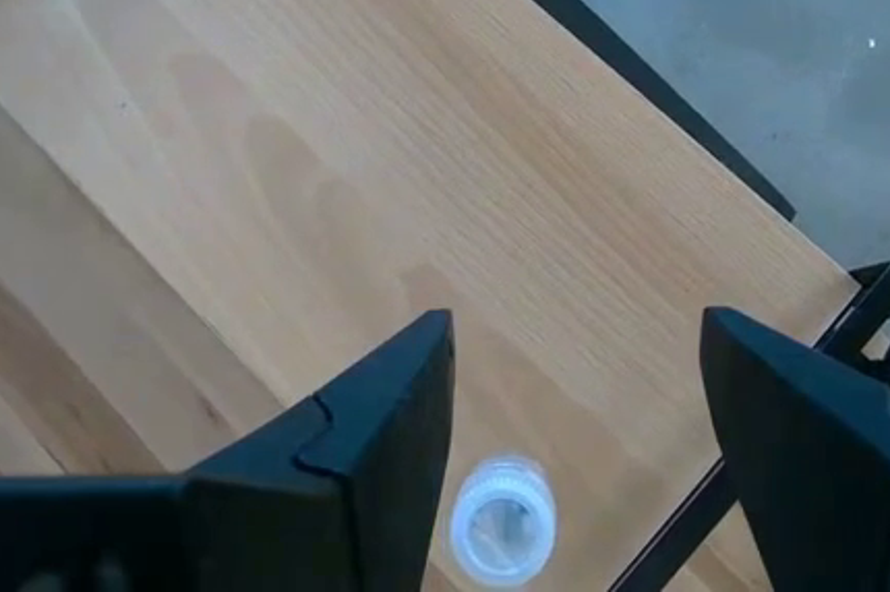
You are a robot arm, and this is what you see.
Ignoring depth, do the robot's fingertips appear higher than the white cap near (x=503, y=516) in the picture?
Yep.

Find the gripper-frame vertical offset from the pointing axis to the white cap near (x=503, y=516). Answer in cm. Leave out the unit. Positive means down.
9.9

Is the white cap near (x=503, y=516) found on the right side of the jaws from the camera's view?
Nope.

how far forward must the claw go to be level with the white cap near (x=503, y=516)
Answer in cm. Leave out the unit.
6.1

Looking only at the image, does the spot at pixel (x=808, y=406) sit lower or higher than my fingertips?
Lower.

